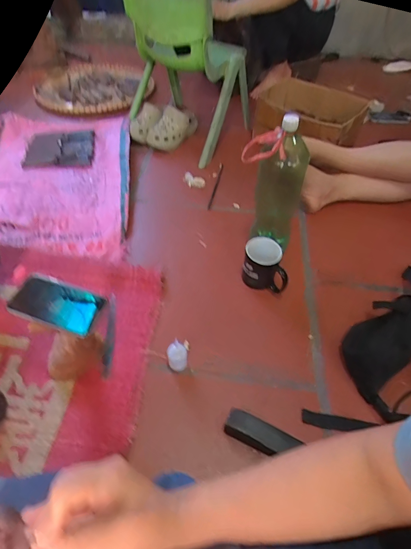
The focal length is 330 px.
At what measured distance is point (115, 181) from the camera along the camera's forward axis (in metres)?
0.984

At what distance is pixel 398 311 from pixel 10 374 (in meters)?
0.787

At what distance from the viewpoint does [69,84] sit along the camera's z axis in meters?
1.427

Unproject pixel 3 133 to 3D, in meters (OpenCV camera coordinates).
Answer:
(-0.693, -0.483, 1.130)

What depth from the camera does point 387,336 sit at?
2.185 feet

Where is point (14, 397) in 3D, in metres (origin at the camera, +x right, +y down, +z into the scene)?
(-0.354, 0.228, 0.610)

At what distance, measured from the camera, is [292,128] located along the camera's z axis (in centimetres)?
60.5

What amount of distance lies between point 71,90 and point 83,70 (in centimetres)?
18.5

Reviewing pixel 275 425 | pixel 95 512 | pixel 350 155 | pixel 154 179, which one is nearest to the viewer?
pixel 95 512

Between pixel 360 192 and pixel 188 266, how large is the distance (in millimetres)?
574

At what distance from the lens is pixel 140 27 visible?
943mm

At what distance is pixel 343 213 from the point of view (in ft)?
3.236

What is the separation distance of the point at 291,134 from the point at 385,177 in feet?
1.603

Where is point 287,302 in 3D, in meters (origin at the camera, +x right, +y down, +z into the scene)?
(0.193, 0.065, 0.773)

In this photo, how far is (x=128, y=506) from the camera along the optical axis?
275mm

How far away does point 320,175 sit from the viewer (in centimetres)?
88.9

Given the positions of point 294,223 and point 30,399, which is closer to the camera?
point 30,399

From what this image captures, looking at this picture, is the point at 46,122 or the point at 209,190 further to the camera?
the point at 46,122

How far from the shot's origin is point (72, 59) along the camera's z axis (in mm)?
1566

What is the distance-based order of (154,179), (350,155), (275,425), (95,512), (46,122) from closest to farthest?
(95,512)
(275,425)
(350,155)
(154,179)
(46,122)

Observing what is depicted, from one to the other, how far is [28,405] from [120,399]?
0.552 ft

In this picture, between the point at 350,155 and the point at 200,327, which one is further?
the point at 350,155

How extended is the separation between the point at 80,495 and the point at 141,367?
38.7cm
